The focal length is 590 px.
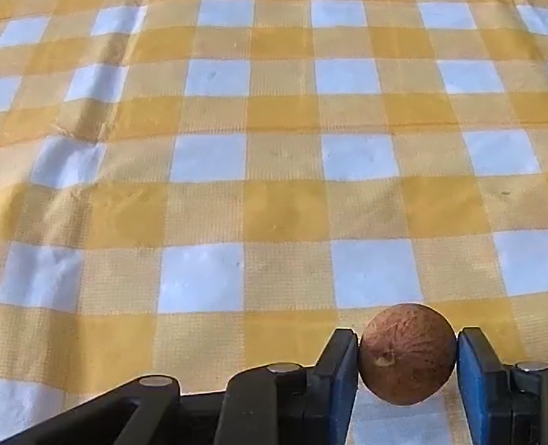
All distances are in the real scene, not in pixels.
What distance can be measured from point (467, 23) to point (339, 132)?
12.1cm

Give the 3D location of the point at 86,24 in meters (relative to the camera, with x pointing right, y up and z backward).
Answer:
(-0.113, 0.111, -0.316)

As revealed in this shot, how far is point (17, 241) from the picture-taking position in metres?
0.220

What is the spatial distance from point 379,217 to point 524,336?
0.072 metres

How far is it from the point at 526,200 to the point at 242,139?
123 millimetres

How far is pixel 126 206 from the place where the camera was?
23.2 cm

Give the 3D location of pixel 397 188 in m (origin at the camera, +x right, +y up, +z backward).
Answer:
(0.049, 0.014, -0.233)

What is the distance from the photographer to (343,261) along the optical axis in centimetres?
21.3

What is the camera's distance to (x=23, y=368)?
0.187 meters

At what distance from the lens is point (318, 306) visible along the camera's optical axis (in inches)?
7.96

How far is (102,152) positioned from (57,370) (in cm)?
10.1

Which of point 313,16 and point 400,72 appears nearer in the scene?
point 400,72

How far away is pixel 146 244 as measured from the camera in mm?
221

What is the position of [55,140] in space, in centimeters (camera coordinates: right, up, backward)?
(-10.2, 3.6, -25.6)

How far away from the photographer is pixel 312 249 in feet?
0.712

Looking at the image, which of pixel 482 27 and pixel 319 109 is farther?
pixel 482 27

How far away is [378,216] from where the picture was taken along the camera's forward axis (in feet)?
0.737

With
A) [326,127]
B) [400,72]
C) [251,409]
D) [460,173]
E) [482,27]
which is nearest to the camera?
[251,409]

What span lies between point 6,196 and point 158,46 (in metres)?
0.116

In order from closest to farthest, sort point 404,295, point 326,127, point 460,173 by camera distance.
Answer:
point 404,295 < point 460,173 < point 326,127

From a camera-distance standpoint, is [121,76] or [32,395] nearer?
[32,395]

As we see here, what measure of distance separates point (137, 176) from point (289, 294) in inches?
3.32

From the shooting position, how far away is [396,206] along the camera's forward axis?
0.746ft
